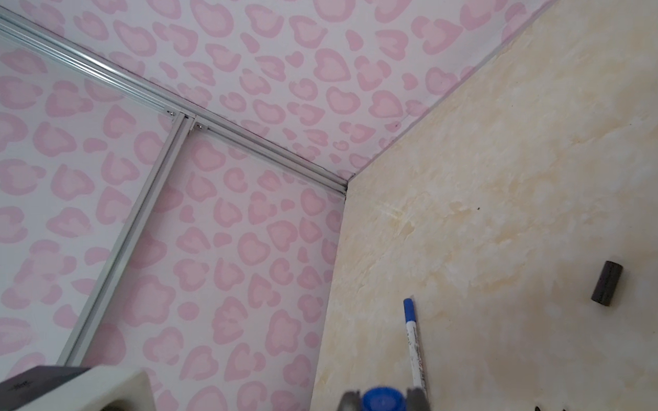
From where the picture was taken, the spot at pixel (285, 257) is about 33.5 in away.
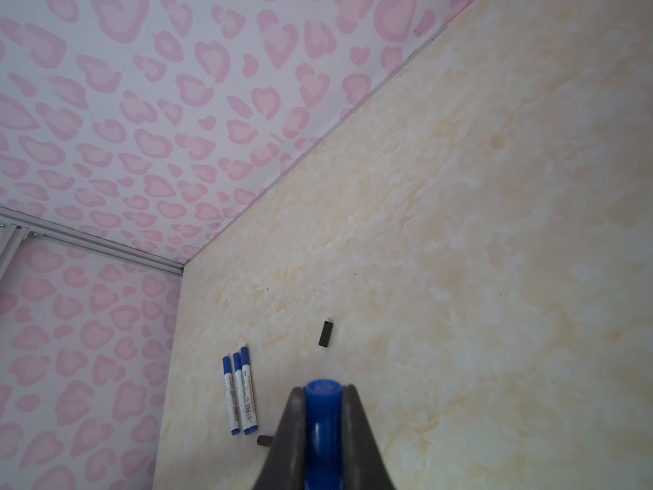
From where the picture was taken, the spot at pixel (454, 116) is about 15.5 in away.
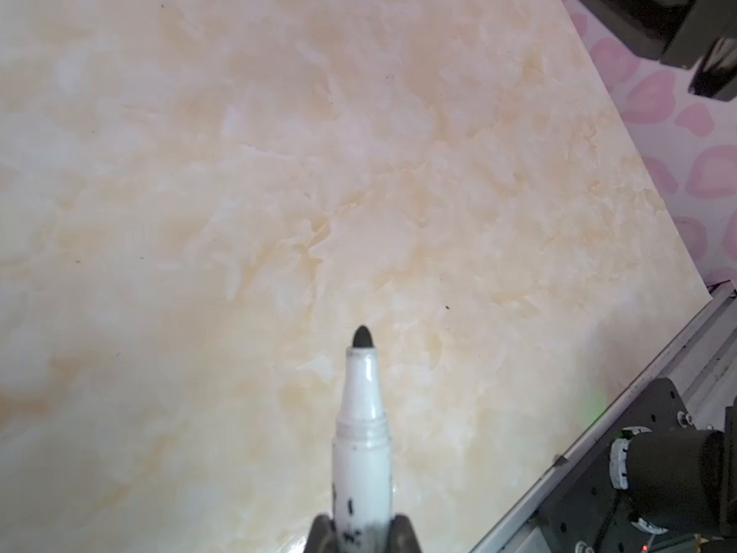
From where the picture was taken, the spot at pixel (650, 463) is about 11.1 in away.
